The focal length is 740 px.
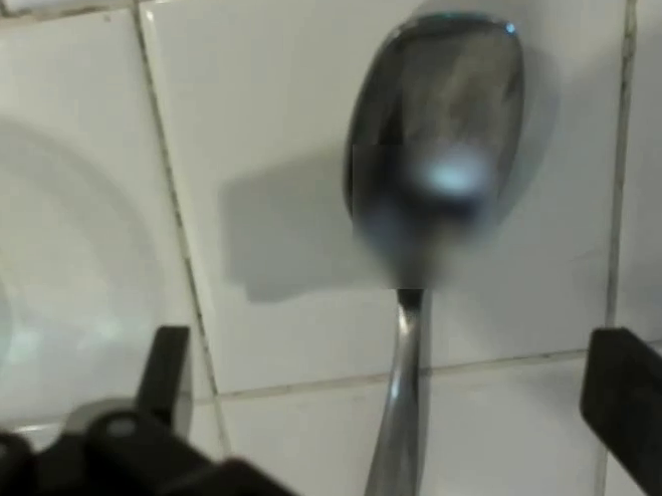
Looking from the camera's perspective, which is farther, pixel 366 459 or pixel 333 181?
pixel 366 459

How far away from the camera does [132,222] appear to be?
18.4 centimetres

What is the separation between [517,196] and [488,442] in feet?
0.256

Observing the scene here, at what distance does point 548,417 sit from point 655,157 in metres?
0.080

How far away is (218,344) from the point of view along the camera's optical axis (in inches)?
7.95

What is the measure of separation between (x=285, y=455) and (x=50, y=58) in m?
0.130

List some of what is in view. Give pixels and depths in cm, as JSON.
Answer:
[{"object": "silver spoon", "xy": [451, 98], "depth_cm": 15.5}]

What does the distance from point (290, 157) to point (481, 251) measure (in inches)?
2.21

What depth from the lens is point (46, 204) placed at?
18.0cm

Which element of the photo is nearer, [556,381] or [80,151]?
[80,151]

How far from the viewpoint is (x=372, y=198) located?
6.59 inches

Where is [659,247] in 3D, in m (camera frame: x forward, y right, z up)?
(0.200, 0.084, 0.000)

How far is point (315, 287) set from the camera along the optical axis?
0.647 ft

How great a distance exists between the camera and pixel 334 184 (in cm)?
18.5

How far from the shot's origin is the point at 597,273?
20.2 cm

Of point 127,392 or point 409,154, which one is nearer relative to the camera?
point 409,154

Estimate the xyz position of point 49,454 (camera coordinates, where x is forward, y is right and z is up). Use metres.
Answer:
(0.111, -0.044, -0.032)

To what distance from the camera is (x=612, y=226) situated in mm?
197
